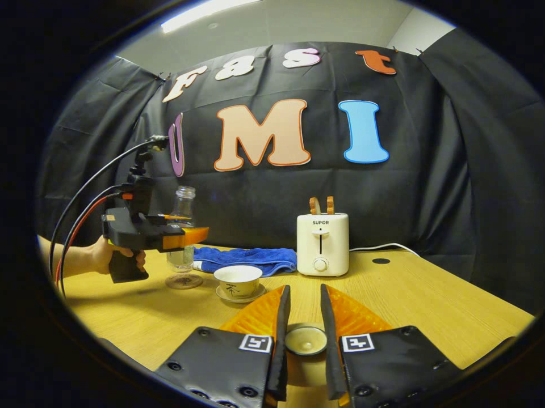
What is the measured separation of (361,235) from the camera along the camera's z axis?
0.57 m

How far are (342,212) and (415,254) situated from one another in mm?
314

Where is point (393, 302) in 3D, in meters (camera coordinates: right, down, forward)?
(0.193, 0.193, 0.209)

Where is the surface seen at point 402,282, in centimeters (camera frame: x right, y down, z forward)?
(26.9, 19.4, 27.6)

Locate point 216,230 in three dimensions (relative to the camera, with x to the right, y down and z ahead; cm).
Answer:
(-25.7, 13.0, 77.7)

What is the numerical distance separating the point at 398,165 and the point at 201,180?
78.9 centimetres

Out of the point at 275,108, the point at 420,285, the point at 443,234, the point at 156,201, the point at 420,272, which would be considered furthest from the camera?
the point at 156,201

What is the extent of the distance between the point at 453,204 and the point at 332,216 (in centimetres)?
48.4

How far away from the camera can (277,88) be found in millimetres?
649

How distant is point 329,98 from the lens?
585 millimetres

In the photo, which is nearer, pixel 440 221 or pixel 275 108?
pixel 440 221

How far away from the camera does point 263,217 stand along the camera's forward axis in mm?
693

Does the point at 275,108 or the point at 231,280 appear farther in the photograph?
the point at 275,108

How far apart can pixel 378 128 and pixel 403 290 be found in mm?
605

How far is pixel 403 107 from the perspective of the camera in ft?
1.57

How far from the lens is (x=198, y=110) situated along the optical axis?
75.1 cm

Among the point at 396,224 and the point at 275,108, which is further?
the point at 275,108

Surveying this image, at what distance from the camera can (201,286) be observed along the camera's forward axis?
1.158 feet

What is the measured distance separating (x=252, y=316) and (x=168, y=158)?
0.98m

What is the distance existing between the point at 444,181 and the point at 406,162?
0.548ft

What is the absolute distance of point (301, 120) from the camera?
0.61 meters

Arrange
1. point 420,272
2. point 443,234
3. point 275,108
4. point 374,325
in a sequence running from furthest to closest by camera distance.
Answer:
point 275,108 > point 443,234 > point 420,272 > point 374,325

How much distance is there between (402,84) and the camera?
46.5cm
